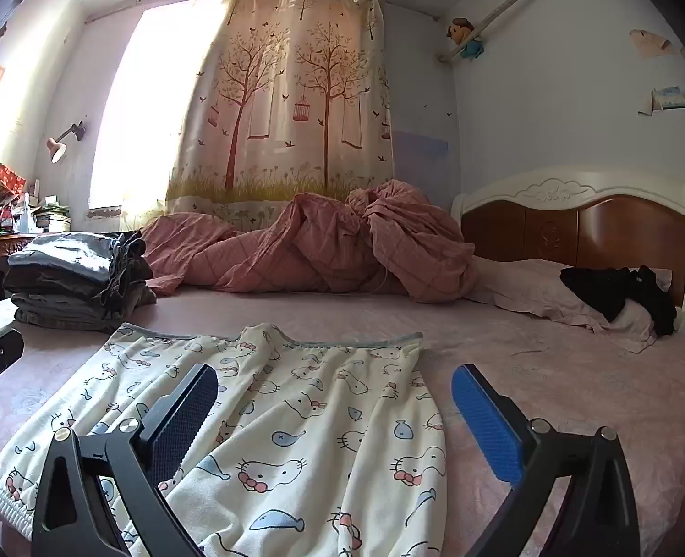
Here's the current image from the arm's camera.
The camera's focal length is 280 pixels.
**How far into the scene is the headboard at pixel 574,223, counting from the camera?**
Approx. 778 mm.

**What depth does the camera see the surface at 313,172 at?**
Approx. 1245 mm.

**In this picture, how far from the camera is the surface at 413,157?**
Approx. 1486 mm.

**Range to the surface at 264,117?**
Approx. 1221 mm.

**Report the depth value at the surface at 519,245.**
Approx. 1065 mm.

